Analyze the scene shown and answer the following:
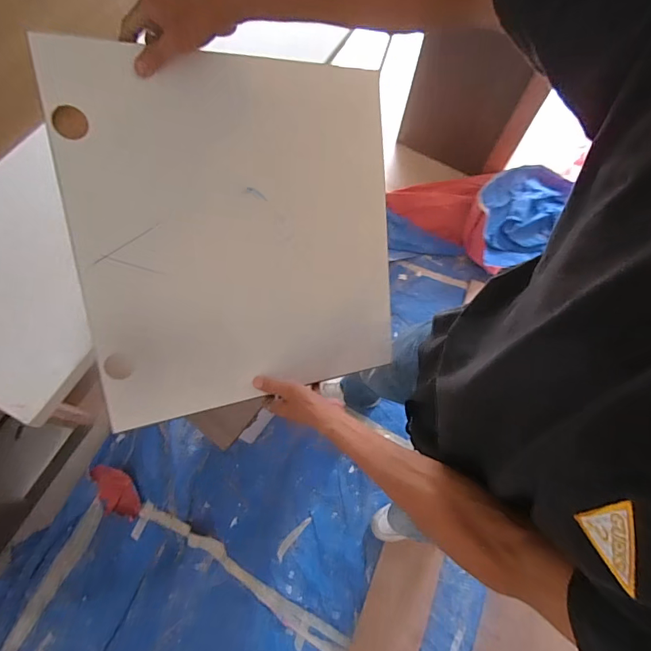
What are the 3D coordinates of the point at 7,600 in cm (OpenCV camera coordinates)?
(-90.6, 78.3, 118.1)

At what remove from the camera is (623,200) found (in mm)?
208

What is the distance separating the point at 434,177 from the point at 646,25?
1.803 m

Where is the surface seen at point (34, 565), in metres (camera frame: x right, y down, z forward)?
(-0.848, 0.698, 1.205)

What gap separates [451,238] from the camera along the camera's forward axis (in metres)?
1.622

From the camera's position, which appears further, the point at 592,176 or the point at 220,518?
the point at 220,518

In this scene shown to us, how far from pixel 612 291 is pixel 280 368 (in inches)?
18.87

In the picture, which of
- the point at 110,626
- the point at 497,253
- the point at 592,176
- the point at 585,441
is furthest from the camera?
the point at 497,253

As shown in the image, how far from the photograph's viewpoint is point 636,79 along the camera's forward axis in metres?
0.202

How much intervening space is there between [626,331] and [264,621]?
52.41 inches

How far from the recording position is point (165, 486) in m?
1.283

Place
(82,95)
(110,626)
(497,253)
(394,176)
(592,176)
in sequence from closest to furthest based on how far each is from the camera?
(592,176)
(82,95)
(110,626)
(497,253)
(394,176)

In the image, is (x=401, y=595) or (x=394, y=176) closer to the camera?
(x=401, y=595)

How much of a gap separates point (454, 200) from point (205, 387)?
1370 mm

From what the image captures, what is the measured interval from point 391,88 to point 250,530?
1.637 meters

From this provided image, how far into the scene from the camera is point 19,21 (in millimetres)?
731

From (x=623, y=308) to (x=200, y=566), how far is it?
1.351 metres

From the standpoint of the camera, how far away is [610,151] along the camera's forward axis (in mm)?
226

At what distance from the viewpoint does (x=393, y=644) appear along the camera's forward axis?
115.8cm

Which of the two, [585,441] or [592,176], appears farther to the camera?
[592,176]

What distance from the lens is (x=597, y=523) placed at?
8.16 inches

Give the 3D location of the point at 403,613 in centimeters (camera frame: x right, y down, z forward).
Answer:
(22.9, 83.8, 118.5)

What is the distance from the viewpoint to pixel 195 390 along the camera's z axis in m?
0.568
